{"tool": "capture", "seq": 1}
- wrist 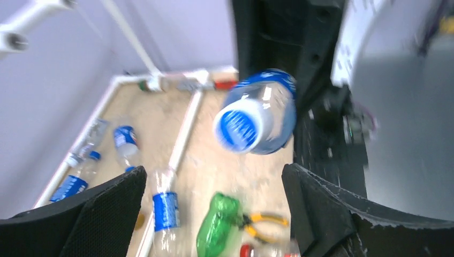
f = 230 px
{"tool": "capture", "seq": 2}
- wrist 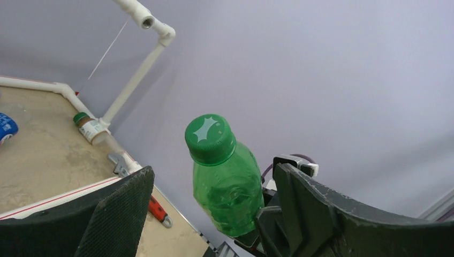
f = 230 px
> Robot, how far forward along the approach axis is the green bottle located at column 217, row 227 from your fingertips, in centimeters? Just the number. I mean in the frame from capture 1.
8.1
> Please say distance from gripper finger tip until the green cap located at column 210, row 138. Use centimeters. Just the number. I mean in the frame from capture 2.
2.0
